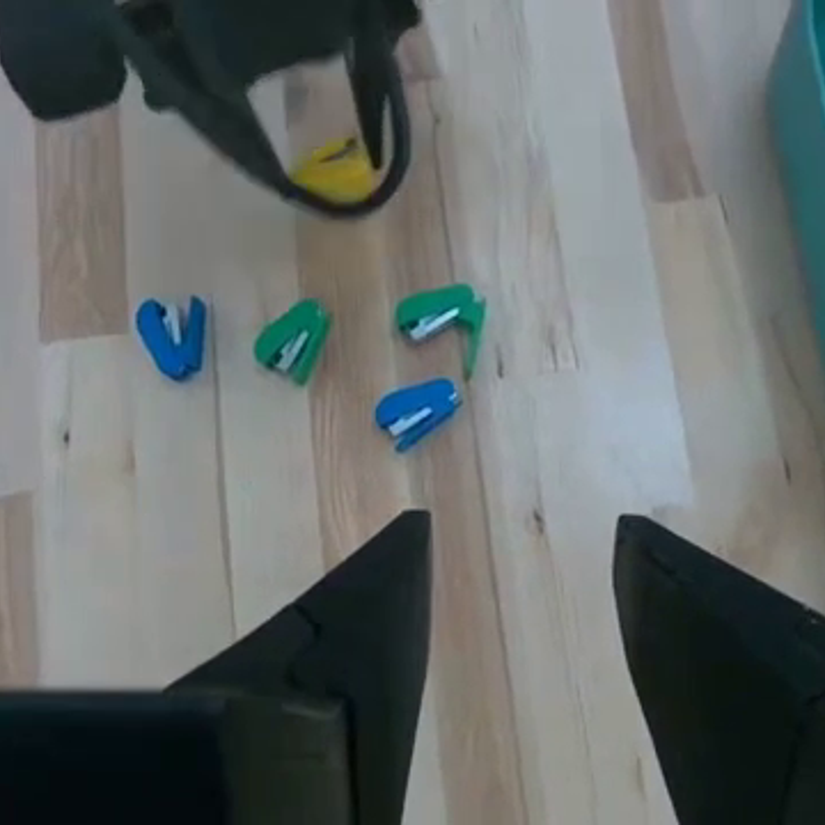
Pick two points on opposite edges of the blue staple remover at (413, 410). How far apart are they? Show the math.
Real size ≈ 3.7 cm
Edge pixels: (387, 431), (451, 381)
Size in pixels = √((451 − 387)² + (431 − 381)²) = 81 px
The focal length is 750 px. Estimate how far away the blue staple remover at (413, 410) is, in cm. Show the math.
Depth = focal length × real size / size in pixels = 750 × 3.7 / 81 = 34.3 cm
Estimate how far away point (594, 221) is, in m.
0.37
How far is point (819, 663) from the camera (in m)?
0.06
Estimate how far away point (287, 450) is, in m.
0.36
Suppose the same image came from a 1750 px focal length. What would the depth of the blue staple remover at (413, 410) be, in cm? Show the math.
Depth = focal length × real size / size in pixels = 1750 × 3.7 / 81 = 79.9 cm
